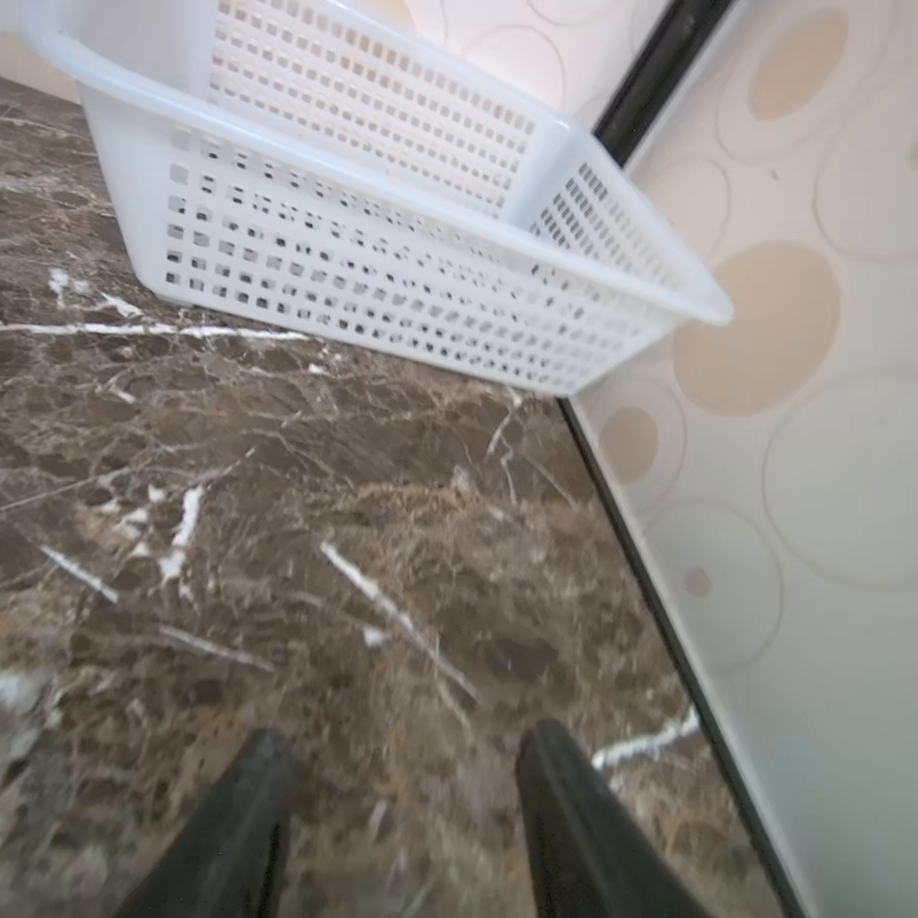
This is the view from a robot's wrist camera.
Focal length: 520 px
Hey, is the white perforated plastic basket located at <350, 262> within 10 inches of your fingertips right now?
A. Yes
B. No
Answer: A
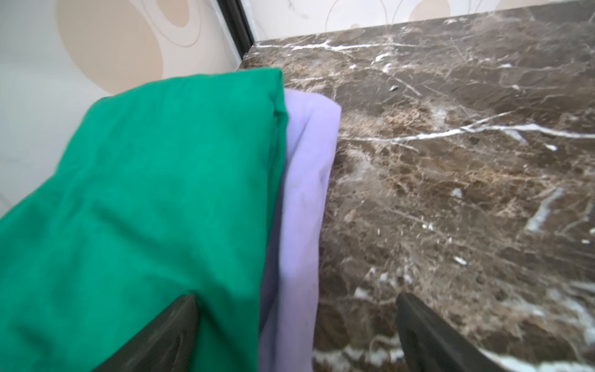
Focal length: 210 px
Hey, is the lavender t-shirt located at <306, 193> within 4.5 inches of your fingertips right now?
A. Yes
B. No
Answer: A
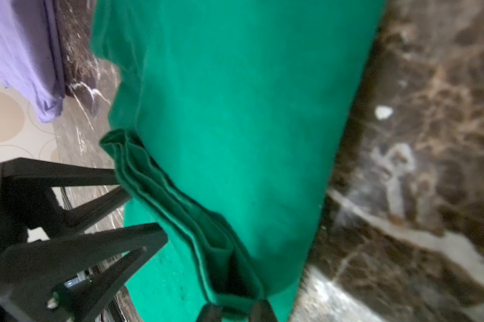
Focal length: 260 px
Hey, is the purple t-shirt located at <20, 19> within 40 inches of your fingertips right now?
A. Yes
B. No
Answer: A
